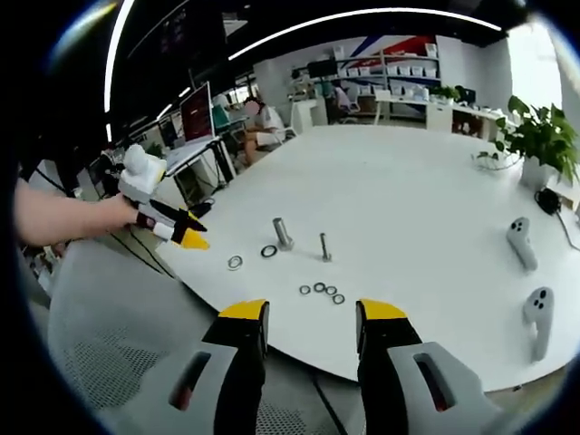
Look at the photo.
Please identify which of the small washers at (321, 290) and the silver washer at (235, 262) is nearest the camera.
The small washers.
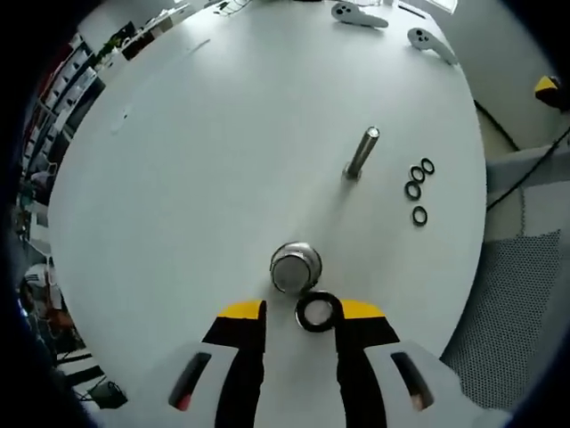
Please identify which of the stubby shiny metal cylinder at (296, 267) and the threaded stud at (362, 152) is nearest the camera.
The stubby shiny metal cylinder.
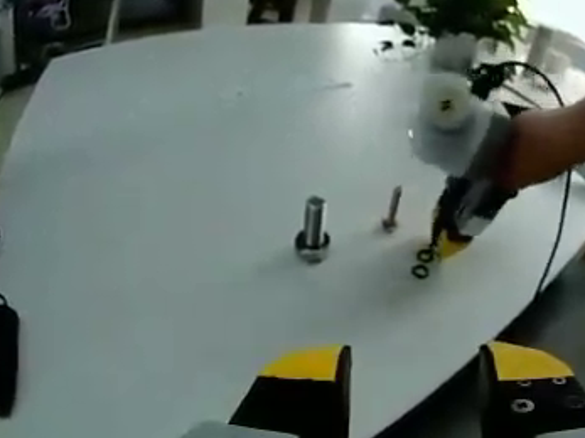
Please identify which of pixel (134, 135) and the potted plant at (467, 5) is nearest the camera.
Pixel (134, 135).
